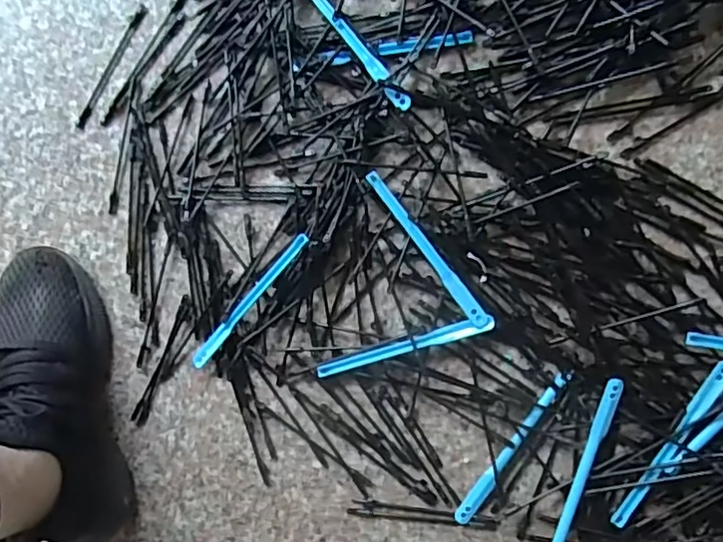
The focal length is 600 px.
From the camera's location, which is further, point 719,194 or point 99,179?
point 99,179

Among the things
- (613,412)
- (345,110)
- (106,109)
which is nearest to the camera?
(613,412)

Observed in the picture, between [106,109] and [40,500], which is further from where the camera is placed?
[106,109]

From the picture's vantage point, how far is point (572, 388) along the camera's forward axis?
0.442 meters

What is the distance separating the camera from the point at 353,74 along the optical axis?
0.474 m

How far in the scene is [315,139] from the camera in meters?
0.479

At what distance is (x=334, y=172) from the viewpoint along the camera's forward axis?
47.4 centimetres

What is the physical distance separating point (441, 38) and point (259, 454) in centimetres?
36.3

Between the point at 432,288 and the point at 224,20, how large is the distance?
27.2 centimetres

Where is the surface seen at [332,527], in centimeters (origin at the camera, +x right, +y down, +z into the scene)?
(-2.4, 21.1, 48.7)

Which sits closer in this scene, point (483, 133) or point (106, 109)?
point (483, 133)

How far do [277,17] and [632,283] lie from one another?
0.340 m

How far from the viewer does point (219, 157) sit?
0.498m

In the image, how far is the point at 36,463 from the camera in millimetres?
428

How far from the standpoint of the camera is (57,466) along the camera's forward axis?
0.449 metres

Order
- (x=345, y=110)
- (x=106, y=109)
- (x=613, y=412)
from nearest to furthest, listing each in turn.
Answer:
(x=613, y=412) → (x=345, y=110) → (x=106, y=109)

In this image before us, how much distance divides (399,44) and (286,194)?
0.146 m

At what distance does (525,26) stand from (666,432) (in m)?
0.314

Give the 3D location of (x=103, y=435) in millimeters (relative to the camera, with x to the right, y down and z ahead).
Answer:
(-218, 140, 510)

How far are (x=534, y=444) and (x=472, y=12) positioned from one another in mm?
332

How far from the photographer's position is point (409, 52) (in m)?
0.461

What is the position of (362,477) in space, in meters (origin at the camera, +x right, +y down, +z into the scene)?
(0.001, 0.168, 0.480)

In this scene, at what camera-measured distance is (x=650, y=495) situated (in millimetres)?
431
